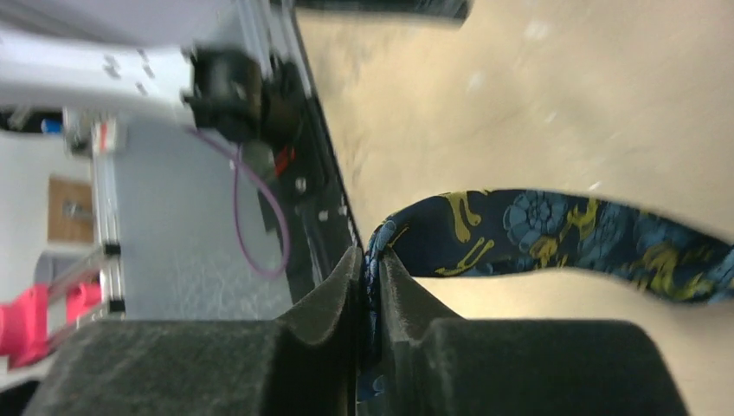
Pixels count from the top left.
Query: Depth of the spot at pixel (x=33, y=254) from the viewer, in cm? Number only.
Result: 220.6
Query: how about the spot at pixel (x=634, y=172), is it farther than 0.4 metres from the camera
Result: no
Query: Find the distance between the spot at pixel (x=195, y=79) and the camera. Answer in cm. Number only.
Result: 36.6
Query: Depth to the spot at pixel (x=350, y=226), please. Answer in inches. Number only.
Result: 17.0
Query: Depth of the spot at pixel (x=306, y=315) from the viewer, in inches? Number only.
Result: 3.1
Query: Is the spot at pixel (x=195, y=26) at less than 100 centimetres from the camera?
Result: yes
